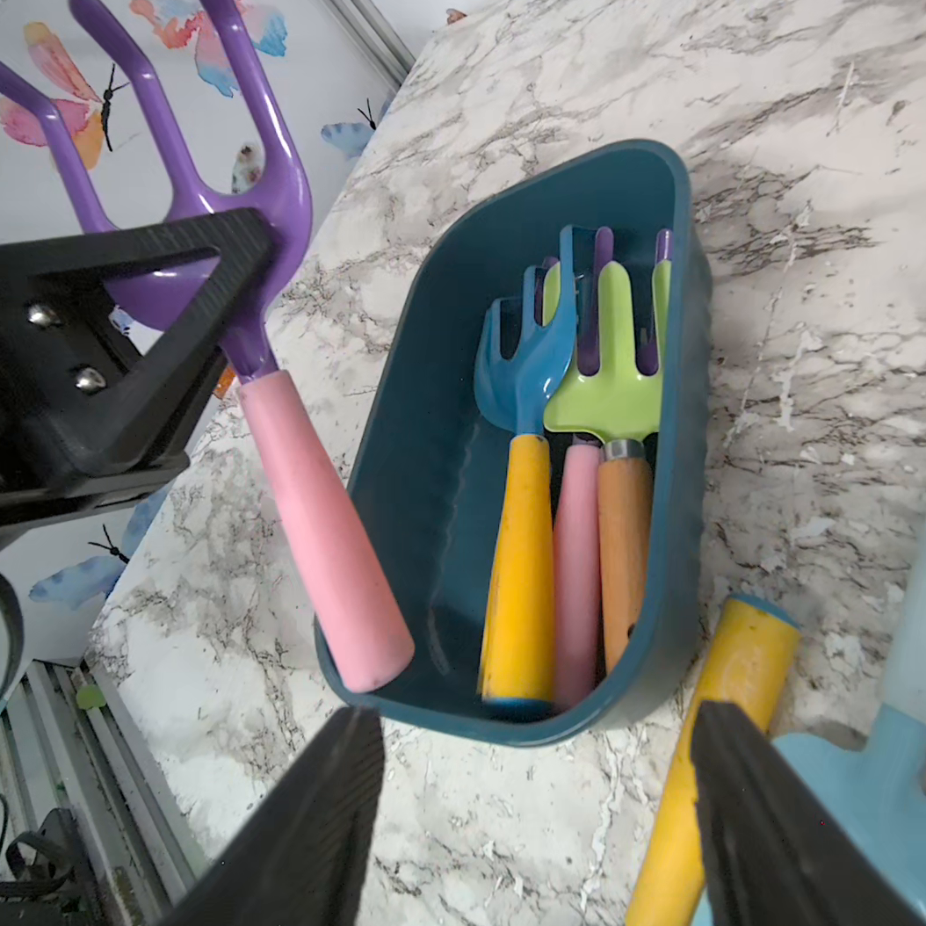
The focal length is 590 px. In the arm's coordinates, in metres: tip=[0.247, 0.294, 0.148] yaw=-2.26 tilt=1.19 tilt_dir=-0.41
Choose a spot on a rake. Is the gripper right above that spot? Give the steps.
Rake: pixel (321, 523)
Where the gripper would land: (767, 817)
Offset right in the image ≈ -0.072 m
Offset up in the image ≈ 0.059 m
Image right, in the arm's axes = (cos(yaw), sin(yaw)) = (cos(-2.26), sin(-2.26)) = (-0.636, -0.772)
Image up, in the arm's axes = (-sin(yaw), cos(yaw)) = (0.772, -0.636)
Move = offset right · image right + offset up · image up = -0.072 · (-0.636, -0.772) + 0.059 · (0.772, -0.636) = (0.091, 0.018) m
New position = tip + move = (0.247, 0.294) + (0.091, 0.018) = (0.338, 0.312) m
Distance to move = √(0.091² + 0.018²) = 0.093 m
Lined up (within 0.02 m)? 0.093 ≥ 0.02, so no
